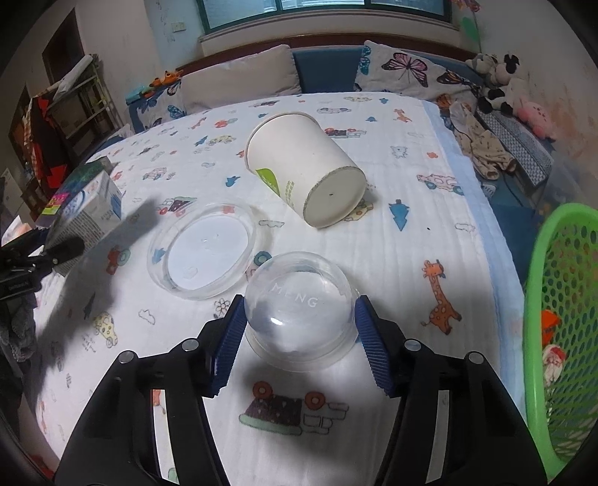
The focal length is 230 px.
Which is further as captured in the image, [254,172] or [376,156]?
[376,156]

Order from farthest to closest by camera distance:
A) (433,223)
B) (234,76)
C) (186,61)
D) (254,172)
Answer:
(186,61), (234,76), (254,172), (433,223)

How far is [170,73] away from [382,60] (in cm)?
125.9

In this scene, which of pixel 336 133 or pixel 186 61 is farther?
pixel 186 61

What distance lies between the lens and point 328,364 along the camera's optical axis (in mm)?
113

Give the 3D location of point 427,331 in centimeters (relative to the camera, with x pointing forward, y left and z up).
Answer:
(11.4, -7.5, -5.4)

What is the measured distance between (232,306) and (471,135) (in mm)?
1004

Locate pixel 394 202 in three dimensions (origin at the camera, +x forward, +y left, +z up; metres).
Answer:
(0.181, -0.078, 0.033)

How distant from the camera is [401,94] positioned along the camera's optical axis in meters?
0.770

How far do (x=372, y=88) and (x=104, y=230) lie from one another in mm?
1046

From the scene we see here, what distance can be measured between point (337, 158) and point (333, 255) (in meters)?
0.065

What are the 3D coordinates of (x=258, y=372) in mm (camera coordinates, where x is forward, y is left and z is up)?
(115, 24, -75)

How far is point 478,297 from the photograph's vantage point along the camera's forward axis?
0.118 m

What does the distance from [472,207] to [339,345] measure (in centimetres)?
16.7

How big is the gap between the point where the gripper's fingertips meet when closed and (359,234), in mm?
69

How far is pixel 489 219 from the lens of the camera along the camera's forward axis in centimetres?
15.4

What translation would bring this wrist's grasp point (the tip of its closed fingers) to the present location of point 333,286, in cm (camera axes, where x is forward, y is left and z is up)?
(0.5, -1.8, 1.0)

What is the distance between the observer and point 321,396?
0.103 m

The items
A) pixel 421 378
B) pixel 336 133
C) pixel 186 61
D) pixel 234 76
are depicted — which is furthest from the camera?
pixel 186 61

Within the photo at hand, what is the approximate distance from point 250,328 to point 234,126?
1.071 ft

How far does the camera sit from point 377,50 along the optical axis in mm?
716

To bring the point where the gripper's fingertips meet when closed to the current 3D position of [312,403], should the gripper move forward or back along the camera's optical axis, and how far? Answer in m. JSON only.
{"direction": "back", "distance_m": 0.028}

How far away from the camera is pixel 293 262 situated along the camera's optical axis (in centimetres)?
14.8

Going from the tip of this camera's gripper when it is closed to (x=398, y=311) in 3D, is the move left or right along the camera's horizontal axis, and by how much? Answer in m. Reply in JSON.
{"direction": "right", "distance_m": 0.058}

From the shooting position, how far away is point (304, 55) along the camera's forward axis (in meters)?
0.842

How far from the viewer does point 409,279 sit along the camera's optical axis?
137mm

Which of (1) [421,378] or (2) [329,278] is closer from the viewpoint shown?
(1) [421,378]
